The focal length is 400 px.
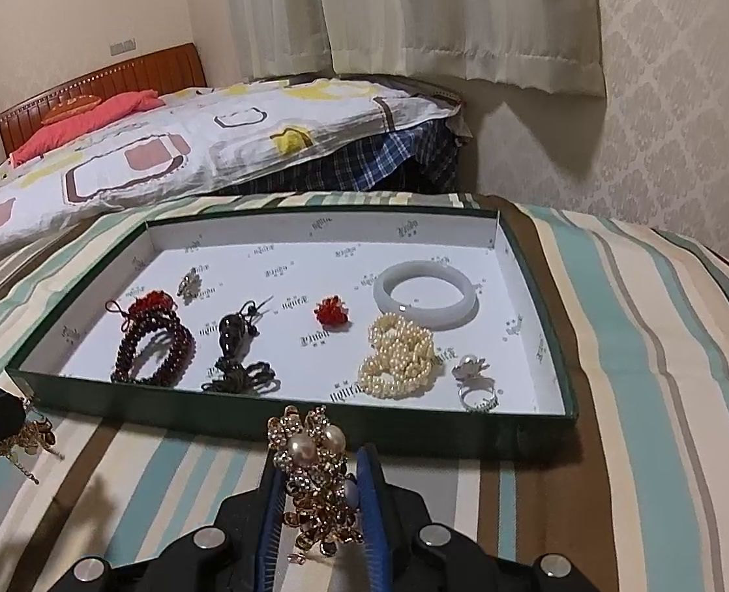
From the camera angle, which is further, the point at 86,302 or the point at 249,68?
the point at 249,68

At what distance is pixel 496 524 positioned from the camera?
0.142m

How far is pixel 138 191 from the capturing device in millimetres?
613

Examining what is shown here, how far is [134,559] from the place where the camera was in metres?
0.125

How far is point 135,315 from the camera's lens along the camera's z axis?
0.239 meters

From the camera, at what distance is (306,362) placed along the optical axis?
227 millimetres

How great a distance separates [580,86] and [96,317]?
854 mm

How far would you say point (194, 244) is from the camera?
1.182 feet

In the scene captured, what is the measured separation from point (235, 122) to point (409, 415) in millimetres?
841

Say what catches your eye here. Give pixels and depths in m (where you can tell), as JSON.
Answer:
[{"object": "pearl strand", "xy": [396, 363]}, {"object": "black pendant", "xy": [233, 334], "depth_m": 0.233}, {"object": "white bangle", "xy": [426, 295]}]

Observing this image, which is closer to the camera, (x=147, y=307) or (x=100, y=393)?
(x=100, y=393)

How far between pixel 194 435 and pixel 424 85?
1.059 m

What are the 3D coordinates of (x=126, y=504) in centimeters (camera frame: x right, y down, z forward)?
(-11.5, 9.8, 14.8)

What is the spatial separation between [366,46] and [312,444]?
1.174 meters

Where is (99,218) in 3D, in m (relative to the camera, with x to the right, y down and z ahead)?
(-0.401, -0.139, 0.514)

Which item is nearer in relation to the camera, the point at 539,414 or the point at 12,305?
the point at 539,414

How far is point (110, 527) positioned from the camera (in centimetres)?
13.6

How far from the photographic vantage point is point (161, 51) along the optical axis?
2.071 m
